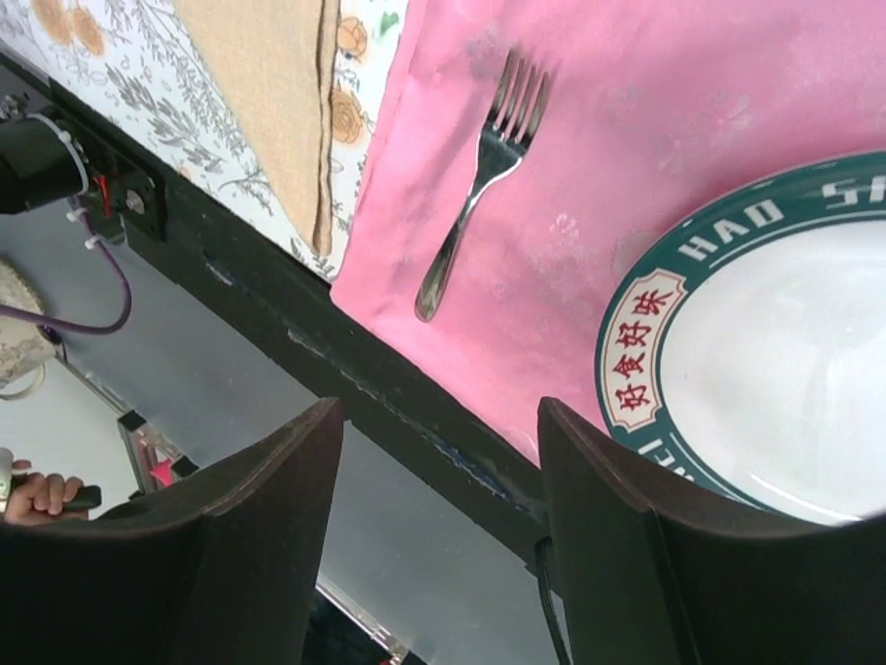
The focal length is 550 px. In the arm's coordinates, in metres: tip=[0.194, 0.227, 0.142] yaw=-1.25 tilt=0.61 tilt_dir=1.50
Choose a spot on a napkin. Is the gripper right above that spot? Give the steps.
Napkin: at (684, 100)
Spot straight below the gripper: (598, 236)
Gap right in the image ≈ 0.022 m
Gap up in the image ≈ 0.059 m
Image right, in the arm's axes = (cos(yaw), sin(yaw)) = (cos(-1.25), sin(-1.25)) = (0.315, -0.949)
Image up, in the arm's axes = (-sin(yaw), cos(yaw)) = (0.949, 0.315)
Move = gap right × image right + gap up × image up = 0.022 × (0.315, -0.949) + 0.059 × (0.949, 0.315) = (0.063, -0.002) m
Goal = tip + move = (0.194, 0.227) + (0.063, -0.002) = (0.257, 0.225) m
Distance to move = √(0.063² + (-0.002)²) = 0.063 m
Lined up (within 0.02 m)? 0.063 ≥ 0.02, so no
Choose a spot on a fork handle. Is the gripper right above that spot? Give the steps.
Fork handle: at (435, 283)
Spot straight below the gripper: (598, 236)
Gap right in the image ≈ -0.084 m
Gap up in the image ≈ -0.051 m
Image right, in the arm's axes = (cos(yaw), sin(yaw)) = (cos(-1.25), sin(-1.25)) = (0.315, -0.949)
Image up, in the arm's axes = (-sin(yaw), cos(yaw)) = (0.949, 0.315)
Move = gap right × image right + gap up × image up = -0.084 × (0.315, -0.949) + (-0.051) × (0.949, 0.315) = (-0.075, 0.064) m
Goal = tip + move = (0.194, 0.227) + (-0.075, 0.064) = (0.119, 0.291) m
Distance to move = √((-0.075)² + 0.064²) = 0.099 m
Lined up (within 0.02 m)? 0.099 ≥ 0.02, so no
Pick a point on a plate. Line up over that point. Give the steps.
Plate: at (742, 338)
Spot straight below the gripper: (598, 236)
Gap right in the image ≈ 0.066 m
Gap up in the image ≈ -0.027 m
Image right, in the arm's axes = (cos(yaw), sin(yaw)) = (cos(-1.25), sin(-1.25)) = (0.315, -0.949)
Image up, in the arm's axes = (-sin(yaw), cos(yaw)) = (0.949, 0.315)
Move = gap right × image right + gap up × image up = 0.066 × (0.315, -0.949) + (-0.027) × (0.949, 0.315) = (-0.005, -0.071) m
Goal = tip + move = (0.194, 0.227) + (-0.005, -0.071) = (0.189, 0.156) m
Distance to move = √((-0.005)² + (-0.071)²) = 0.071 m
Lined up already (within 0.02 m)? 0.071 ≥ 0.02, so no
